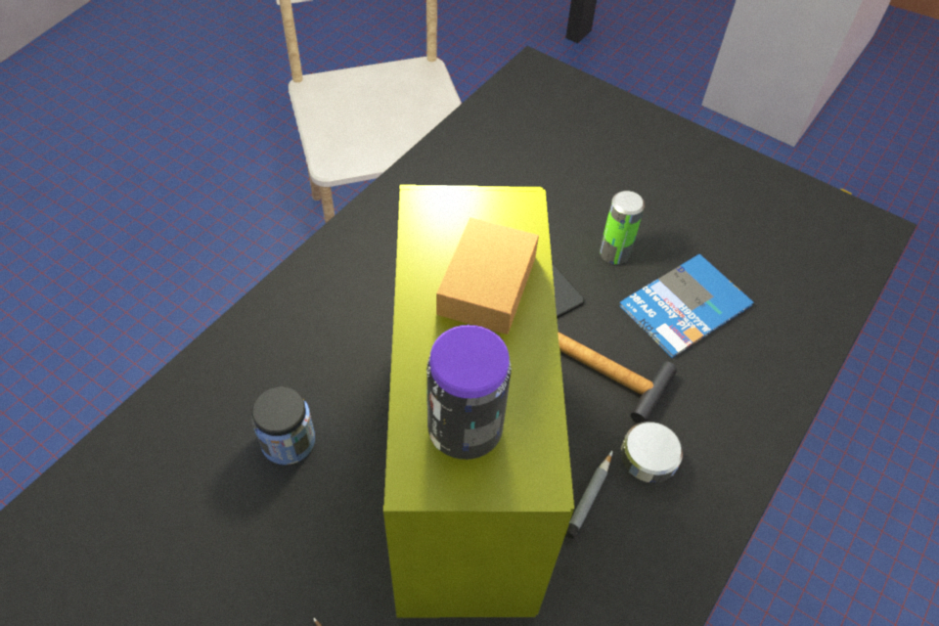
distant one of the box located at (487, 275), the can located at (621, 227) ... The can
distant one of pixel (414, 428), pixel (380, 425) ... Pixel (380, 425)
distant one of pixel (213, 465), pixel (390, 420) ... Pixel (213, 465)
